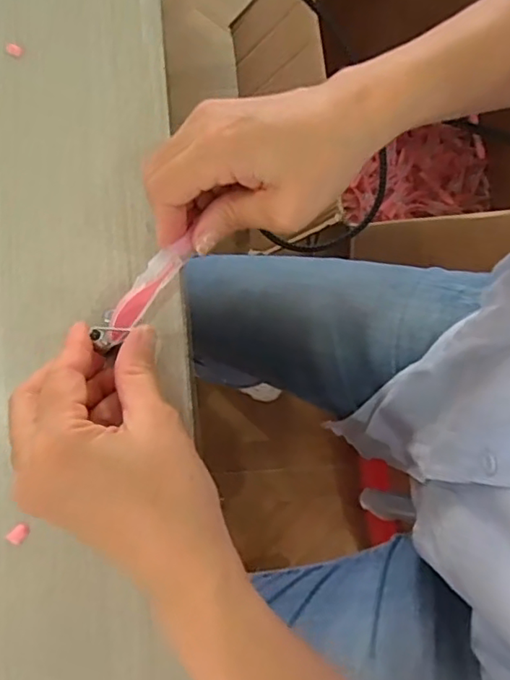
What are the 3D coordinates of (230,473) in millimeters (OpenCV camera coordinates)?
(-46, 224, 1008)

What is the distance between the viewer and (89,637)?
275 mm

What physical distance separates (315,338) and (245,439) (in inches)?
21.00

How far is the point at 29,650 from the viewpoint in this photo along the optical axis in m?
0.276

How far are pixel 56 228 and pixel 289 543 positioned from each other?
2.649ft

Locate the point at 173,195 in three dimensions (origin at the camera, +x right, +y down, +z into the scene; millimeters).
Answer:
(-38, -67, 261)

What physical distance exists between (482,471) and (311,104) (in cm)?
20.2

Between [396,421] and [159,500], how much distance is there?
293mm

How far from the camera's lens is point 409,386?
436 mm

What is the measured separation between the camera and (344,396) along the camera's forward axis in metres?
0.527

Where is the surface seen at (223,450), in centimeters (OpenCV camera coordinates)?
(-5.8, 18.8, 101.8)

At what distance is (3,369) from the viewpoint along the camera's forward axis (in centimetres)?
29.6

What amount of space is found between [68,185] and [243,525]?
2.595ft

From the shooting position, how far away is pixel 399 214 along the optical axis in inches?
40.58

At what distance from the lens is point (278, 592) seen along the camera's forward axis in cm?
40.1

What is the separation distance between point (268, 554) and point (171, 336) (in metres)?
0.773

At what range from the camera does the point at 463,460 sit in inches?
12.79

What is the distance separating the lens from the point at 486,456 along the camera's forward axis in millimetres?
309
